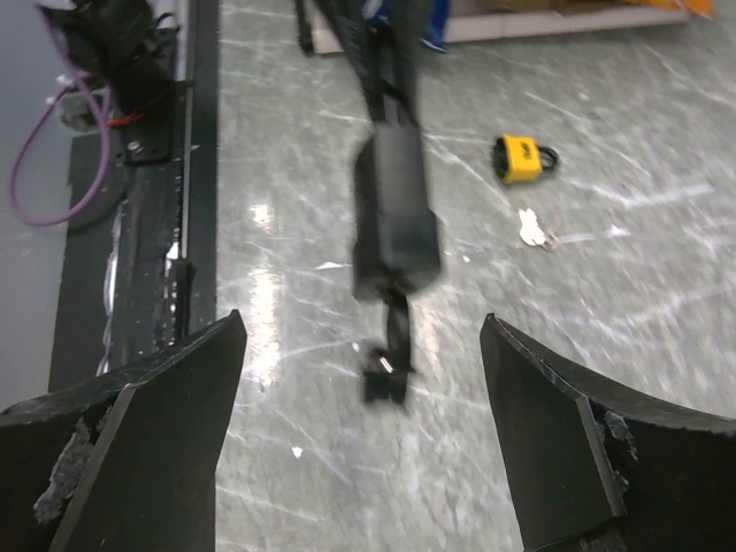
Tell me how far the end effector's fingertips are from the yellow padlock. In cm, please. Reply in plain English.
Looks like 37.9 centimeters.
